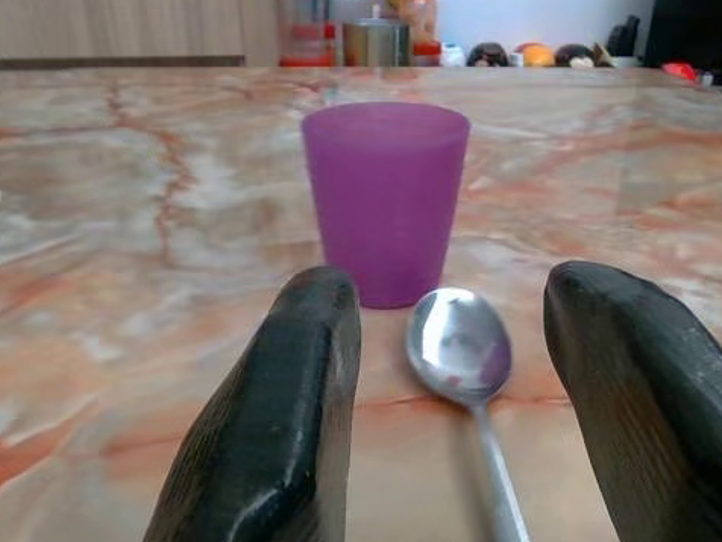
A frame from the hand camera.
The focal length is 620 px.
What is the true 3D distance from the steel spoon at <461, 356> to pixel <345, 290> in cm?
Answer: 14.4 cm.
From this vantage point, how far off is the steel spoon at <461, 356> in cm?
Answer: 22.7 cm.
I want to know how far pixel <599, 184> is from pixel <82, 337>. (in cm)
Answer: 34.4 cm.
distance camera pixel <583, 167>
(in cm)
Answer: 46.1 cm.
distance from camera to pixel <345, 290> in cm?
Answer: 9.1 cm.
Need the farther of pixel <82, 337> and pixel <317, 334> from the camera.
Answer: Pixel <82, 337>.
